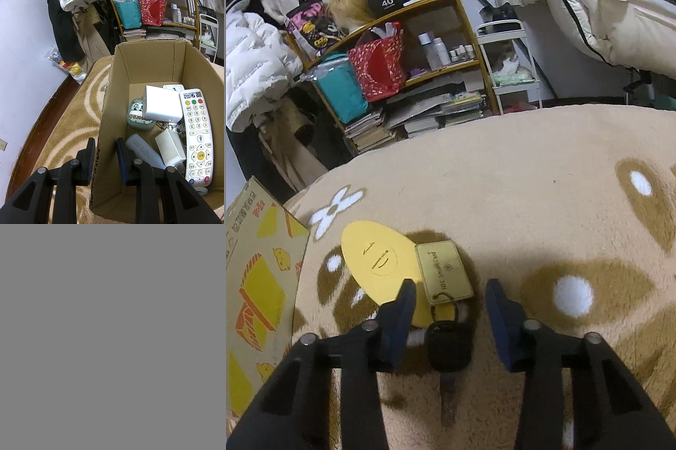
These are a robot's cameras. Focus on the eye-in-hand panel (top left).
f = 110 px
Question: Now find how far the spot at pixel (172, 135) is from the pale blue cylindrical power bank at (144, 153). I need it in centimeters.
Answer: 4.5 centimeters.

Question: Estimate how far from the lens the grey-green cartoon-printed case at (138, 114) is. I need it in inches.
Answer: 6.9 inches.

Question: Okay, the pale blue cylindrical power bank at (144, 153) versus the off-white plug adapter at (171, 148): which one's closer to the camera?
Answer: The off-white plug adapter.

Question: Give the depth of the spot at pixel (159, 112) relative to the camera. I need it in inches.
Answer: 5.6 inches.

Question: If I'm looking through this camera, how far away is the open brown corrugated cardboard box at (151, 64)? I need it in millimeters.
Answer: 201 millimeters.

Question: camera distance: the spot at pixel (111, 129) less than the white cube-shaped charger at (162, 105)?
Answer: Yes.

